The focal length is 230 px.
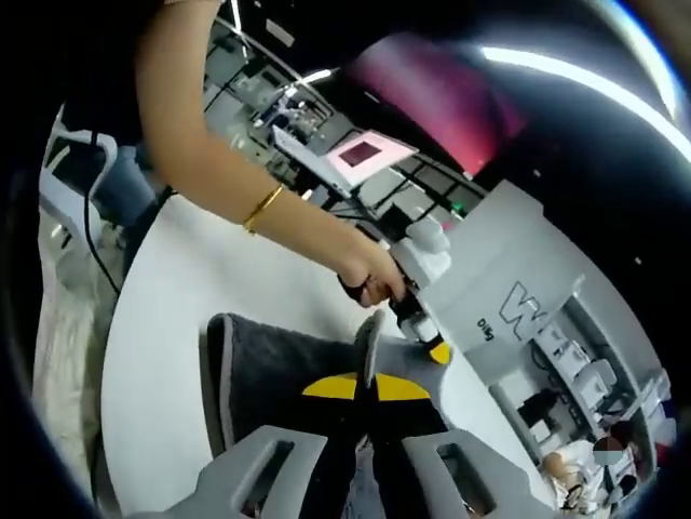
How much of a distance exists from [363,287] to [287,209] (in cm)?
12.9

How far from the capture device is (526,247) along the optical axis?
2.007 meters

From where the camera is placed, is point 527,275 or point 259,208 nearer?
point 259,208

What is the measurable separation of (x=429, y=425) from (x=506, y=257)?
101.56 inches

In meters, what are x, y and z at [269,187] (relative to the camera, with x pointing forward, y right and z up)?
(0.199, -0.087, 0.080)

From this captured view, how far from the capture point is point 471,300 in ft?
7.217

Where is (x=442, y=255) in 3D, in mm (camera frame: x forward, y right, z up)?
(275, 104, 18)

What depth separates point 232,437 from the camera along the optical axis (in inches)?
3.61

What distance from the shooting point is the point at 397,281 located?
267 millimetres

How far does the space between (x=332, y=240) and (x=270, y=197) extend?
0.076m

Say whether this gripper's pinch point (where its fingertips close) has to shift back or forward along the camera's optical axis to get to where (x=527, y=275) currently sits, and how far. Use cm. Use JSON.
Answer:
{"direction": "forward", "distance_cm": 179.2}

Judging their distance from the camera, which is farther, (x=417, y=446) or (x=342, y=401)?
(x=342, y=401)

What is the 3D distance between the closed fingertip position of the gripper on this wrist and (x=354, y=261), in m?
0.136

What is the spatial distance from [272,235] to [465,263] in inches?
98.49

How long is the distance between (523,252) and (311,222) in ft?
8.383

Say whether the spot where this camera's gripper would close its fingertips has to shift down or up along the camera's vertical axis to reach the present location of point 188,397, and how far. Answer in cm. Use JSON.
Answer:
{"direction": "down", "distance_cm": 2.1}

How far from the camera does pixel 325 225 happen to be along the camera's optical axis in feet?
0.738

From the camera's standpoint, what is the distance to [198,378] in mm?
108

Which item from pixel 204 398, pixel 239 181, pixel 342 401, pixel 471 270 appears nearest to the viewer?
pixel 342 401

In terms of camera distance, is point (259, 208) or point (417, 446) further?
point (259, 208)

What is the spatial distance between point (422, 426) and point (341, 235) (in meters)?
0.197

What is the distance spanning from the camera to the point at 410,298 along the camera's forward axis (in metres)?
0.272

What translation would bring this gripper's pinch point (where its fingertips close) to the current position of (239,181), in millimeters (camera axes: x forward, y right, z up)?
(53, -123, 138)

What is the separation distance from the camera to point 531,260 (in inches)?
76.07

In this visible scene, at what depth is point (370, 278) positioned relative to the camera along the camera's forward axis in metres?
0.270

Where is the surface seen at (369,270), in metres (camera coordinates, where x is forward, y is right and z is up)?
(0.260, 0.012, -0.001)

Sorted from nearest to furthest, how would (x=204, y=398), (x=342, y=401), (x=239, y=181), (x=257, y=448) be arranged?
(x=257, y=448) → (x=342, y=401) → (x=204, y=398) → (x=239, y=181)
